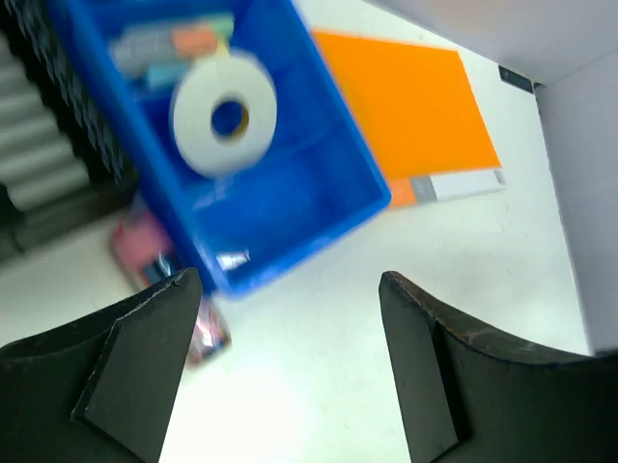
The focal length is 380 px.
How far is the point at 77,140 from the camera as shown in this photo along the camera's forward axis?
297mm

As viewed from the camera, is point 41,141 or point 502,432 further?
point 41,141

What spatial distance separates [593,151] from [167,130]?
78.3 cm

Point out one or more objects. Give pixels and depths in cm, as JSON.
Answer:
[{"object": "blue tray", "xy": [299, 207], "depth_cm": 39.5}]

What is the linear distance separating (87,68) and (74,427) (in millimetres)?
264

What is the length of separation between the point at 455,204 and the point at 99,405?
531mm

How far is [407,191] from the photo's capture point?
48.0cm

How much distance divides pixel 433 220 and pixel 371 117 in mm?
160

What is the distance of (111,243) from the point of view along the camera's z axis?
301 mm

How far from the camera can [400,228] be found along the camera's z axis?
473 mm

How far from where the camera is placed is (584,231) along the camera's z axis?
2.352 ft

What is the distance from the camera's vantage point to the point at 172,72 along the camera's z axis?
30.3cm

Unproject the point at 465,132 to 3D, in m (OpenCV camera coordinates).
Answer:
(0.248, -0.155, 0.570)

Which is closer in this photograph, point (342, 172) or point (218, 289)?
point (218, 289)

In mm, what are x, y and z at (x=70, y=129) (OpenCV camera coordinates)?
(-182, -83, 296)

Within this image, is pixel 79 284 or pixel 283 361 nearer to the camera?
pixel 79 284

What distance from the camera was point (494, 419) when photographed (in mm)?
60

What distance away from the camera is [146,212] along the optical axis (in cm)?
28.7
